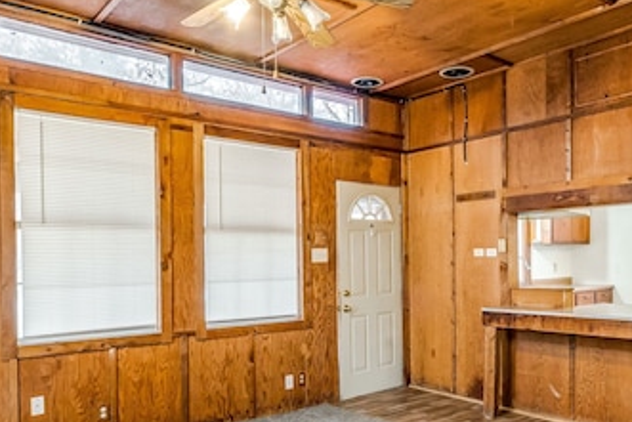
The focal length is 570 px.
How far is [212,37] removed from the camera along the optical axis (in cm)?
468

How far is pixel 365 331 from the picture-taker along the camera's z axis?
572 cm

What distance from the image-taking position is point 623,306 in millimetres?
4574

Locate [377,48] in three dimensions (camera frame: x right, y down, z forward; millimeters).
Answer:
(528, -1325, 4730)

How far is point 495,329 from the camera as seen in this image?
475cm

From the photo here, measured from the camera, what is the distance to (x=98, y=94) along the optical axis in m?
4.50

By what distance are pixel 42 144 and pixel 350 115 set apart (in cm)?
282

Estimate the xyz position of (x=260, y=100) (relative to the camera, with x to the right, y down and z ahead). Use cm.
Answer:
(-47, -99, 534)

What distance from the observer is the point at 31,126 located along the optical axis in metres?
4.26

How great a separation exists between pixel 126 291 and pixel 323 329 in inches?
72.2

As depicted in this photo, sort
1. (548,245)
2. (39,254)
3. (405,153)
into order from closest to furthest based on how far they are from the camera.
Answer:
1. (39,254)
2. (405,153)
3. (548,245)

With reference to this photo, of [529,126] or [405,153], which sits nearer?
[529,126]

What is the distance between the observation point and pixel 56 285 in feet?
14.0

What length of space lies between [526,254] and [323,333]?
2.82 m

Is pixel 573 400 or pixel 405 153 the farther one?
pixel 405 153

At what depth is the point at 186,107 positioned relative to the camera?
15.9 feet

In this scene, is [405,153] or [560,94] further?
[405,153]

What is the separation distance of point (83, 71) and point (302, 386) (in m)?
3.17

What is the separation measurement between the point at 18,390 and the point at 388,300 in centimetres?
334

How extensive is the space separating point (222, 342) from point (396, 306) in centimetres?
197

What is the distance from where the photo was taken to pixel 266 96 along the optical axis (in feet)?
17.7

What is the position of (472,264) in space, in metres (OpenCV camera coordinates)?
(1.54, 0.52, 5.33)

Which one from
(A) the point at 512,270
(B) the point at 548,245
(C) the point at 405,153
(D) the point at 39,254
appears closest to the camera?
(D) the point at 39,254
